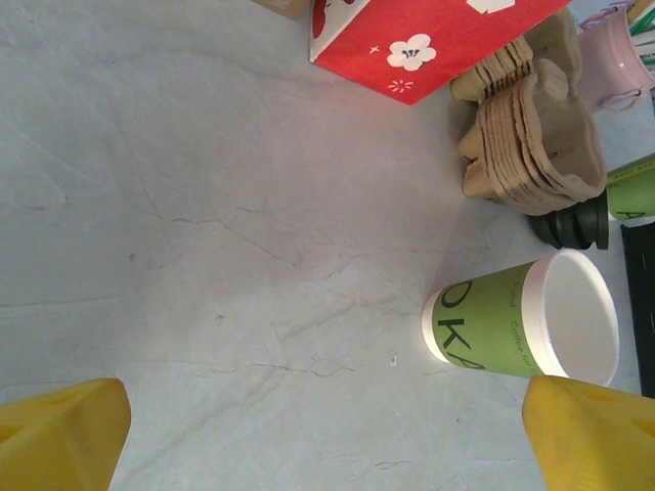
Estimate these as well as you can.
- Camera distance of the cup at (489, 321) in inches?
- Approximately 10.3 inches.
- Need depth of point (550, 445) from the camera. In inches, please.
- I'd estimate 3.3 inches.
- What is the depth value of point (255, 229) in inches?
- 10.4 inches from the camera.
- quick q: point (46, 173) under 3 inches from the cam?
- no
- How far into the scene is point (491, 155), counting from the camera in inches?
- 13.1 inches or so.
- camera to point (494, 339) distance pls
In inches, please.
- The depth is 10.2 inches.
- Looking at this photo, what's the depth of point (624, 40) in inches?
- Looks like 15.5 inches.
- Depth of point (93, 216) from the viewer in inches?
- Close to 8.5 inches.
